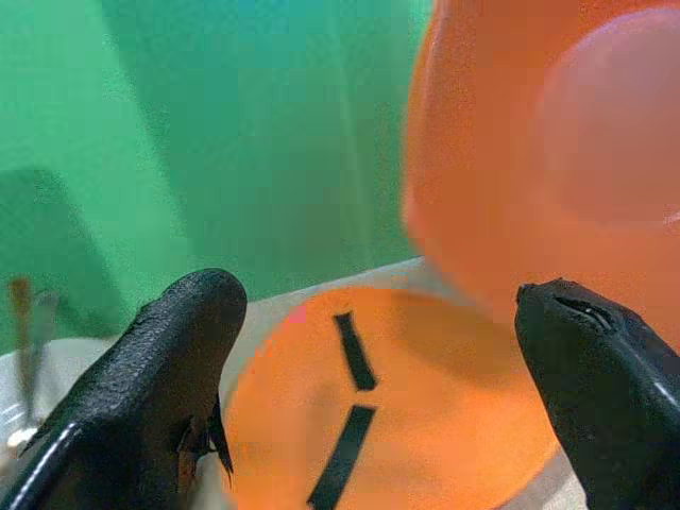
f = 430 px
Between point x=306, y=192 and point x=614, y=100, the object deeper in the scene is point x=306, y=192.
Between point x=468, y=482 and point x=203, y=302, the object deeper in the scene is point x=468, y=482.
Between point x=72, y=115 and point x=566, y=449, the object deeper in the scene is point x=72, y=115.
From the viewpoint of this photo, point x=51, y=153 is 37.4cm away.
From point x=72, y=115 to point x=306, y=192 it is 21.0cm.
